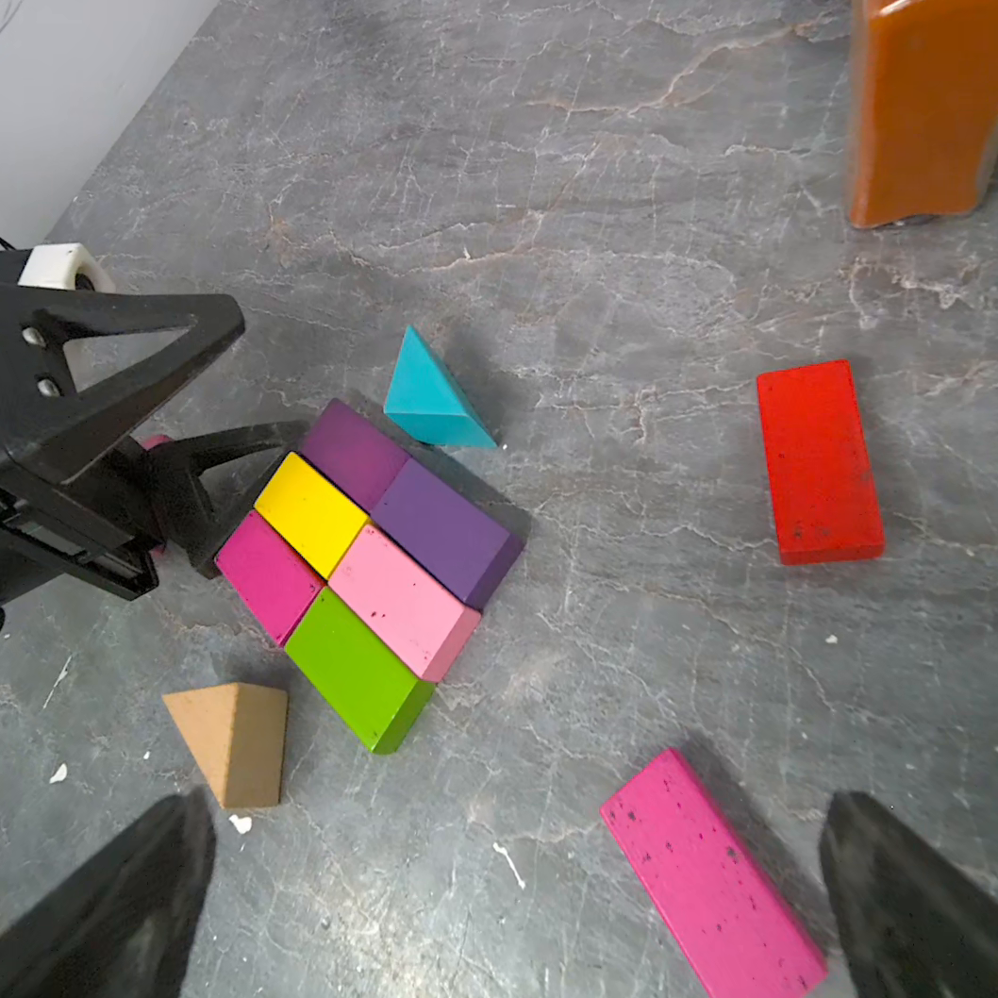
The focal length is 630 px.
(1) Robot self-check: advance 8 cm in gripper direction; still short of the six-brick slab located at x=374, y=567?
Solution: yes
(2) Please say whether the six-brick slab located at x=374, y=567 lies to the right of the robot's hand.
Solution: no
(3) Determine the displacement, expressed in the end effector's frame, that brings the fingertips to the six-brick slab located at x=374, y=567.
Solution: left: 5.9 cm, then down: 6.0 cm, then forward: 14.7 cm
